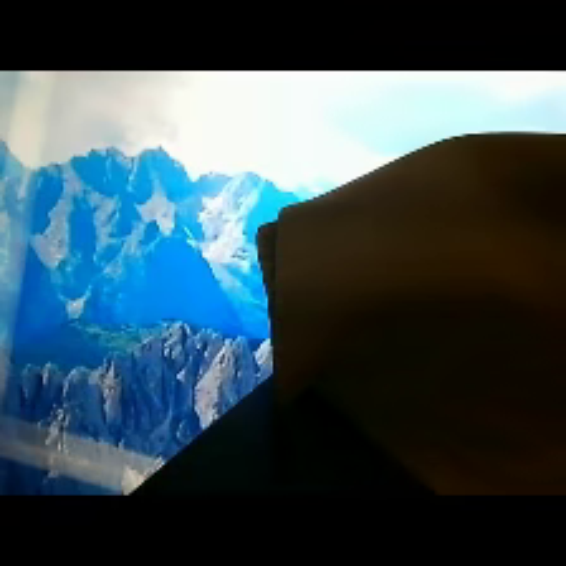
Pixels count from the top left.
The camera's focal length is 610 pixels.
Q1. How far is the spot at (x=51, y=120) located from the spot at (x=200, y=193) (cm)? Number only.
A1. 11.0

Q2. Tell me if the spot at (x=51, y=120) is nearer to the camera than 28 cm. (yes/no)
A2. no

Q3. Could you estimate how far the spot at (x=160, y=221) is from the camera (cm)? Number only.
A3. 35.9

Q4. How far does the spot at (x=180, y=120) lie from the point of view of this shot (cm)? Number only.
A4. 35.0

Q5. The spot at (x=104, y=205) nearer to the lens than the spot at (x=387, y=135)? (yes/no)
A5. no

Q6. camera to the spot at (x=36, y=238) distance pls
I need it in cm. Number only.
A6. 38.3

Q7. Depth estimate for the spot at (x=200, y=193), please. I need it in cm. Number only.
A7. 35.0

